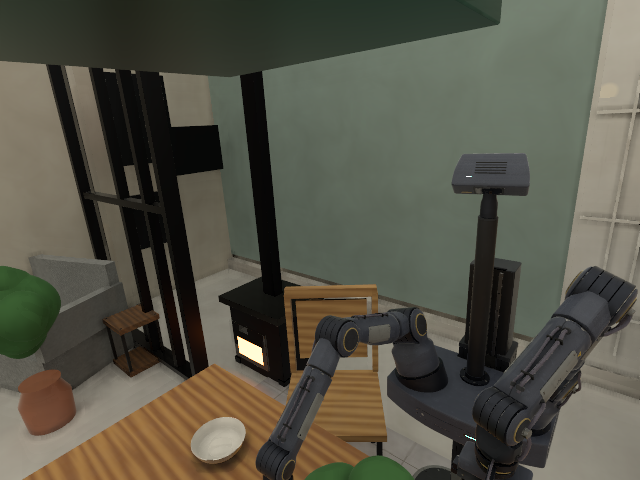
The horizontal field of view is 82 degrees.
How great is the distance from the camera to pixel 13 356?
7.183 feet

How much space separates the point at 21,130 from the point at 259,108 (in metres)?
2.158

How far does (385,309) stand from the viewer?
3.343m

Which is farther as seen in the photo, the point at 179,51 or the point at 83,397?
the point at 83,397

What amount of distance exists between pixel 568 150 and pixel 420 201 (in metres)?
1.008

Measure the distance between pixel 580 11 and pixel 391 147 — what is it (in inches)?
53.27

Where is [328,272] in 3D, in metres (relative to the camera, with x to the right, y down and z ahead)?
(0.086, 0.330, 3.731)

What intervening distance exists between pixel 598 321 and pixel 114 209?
12.817 feet

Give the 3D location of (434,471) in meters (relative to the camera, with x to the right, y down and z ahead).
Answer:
(0.498, 1.007, 1.600)

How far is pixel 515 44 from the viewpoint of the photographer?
2227mm

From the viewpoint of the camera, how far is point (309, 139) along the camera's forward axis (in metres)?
3.430

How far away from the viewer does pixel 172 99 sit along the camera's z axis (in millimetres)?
3892

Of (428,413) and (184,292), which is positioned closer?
(428,413)

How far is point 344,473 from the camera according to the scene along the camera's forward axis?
63.7 centimetres

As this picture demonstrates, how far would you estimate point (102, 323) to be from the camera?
9.241ft

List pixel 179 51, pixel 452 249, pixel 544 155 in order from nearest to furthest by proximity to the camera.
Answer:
pixel 179 51, pixel 544 155, pixel 452 249

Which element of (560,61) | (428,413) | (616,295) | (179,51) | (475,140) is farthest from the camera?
(475,140)

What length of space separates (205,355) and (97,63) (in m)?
2.474

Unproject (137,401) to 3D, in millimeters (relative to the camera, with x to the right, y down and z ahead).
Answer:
(-1241, 1098, 2501)

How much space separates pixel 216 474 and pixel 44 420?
71.63 inches

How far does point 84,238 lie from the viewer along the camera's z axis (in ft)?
11.299

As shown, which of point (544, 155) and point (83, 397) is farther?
point (83, 397)

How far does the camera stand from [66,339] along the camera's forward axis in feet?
8.380
